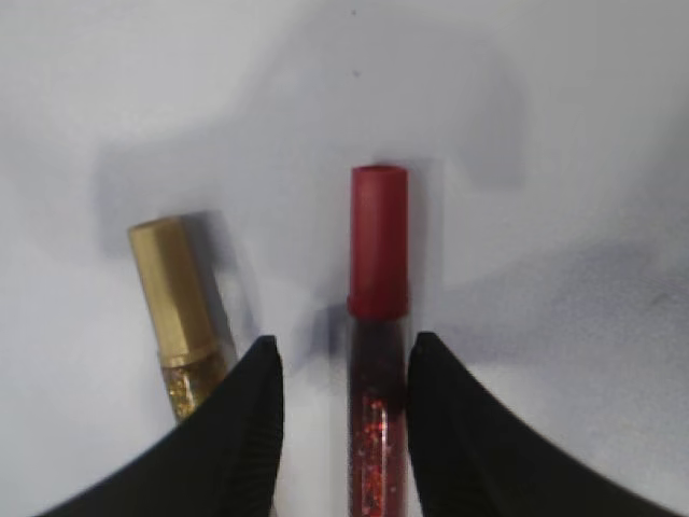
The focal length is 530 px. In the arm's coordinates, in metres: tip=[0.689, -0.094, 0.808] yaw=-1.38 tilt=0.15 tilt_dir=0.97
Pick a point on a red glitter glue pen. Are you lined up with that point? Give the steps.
Red glitter glue pen: at (377, 324)
Going straight down, the gripper lands at: (341, 349)
Gap right in the image ≈ 0.008 m
Gap up in the image ≈ 0.010 m
Image right, in the arm's axes = (cos(yaw), sin(yaw)) = (cos(-1.38), sin(-1.38)) = (0.190, -0.982)
Image up, in the arm's axes = (-sin(yaw), cos(yaw)) = (0.982, 0.190)
Move = gap right * image right + gap up * image up = 0.008 * (0.190, -0.982) + 0.010 * (0.982, 0.190) = (0.011, -0.006) m
New position = tip + move = (0.689, -0.094) + (0.011, -0.006) = (0.700, -0.100) m
Distance to move = sqrt(0.011^2 + (-0.006)^2) = 0.013 m
Lined up (within 0.02 m)? 0.013 < 0.02, so yes
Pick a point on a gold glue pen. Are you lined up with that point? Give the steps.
Gold glue pen: at (181, 312)
Going straight down, the gripper lands at: (341, 349)
Gap right in the image ≈ -0.036 m
Gap up in the image ≈ 0.009 m
Image right, in the arm's axes = (cos(yaw), sin(yaw)) = (cos(-1.38), sin(-1.38)) = (0.190, -0.982)
Image up, in the arm's axes = (-sin(yaw), cos(yaw)) = (0.982, 0.190)
Move = gap right * image right + gap up * image up = -0.036 * (0.190, -0.982) + 0.009 * (0.982, 0.190) = (0.002, 0.037) m
New position = tip + move = (0.689, -0.094) + (0.002, 0.037) = (0.691, -0.057) m
Distance to move = sqrt(0.002^2 + 0.037^2) = 0.037 m
Lined up (within 0.02 m)? 0.037 >= 0.02, so no
